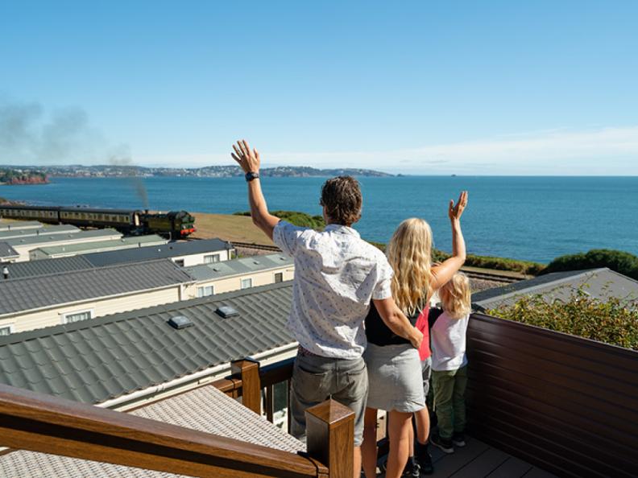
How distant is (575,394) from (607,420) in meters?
0.24

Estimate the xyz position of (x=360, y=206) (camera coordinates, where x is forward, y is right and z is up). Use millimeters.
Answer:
(2305, 222, 174)

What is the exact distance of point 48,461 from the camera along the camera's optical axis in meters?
2.14

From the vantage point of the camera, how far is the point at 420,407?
8.97 feet

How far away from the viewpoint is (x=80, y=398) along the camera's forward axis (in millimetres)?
7067

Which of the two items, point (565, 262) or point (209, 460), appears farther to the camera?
point (565, 262)

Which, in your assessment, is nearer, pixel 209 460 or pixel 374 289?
pixel 209 460

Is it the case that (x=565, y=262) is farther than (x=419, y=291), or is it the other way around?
(x=565, y=262)

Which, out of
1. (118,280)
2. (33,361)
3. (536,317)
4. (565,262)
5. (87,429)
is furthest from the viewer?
(565,262)

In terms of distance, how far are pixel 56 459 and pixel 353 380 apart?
1.57m

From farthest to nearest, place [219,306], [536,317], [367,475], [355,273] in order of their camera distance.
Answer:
1. [219,306]
2. [536,317]
3. [367,475]
4. [355,273]

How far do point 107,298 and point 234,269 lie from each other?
18.2ft

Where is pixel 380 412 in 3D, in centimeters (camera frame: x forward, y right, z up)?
(979, 140, -395)

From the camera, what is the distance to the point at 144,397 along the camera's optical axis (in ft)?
24.6

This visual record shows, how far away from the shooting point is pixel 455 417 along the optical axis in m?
3.78

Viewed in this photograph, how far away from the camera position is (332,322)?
2.26 metres

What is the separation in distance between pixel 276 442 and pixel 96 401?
19.6ft

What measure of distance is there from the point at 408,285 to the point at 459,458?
6.50ft

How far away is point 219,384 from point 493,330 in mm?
2300

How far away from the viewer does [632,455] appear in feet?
9.65

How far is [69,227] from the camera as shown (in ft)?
94.7

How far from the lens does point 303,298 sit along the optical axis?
2.30 meters

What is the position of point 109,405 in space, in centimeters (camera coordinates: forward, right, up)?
(716, -349, -278)
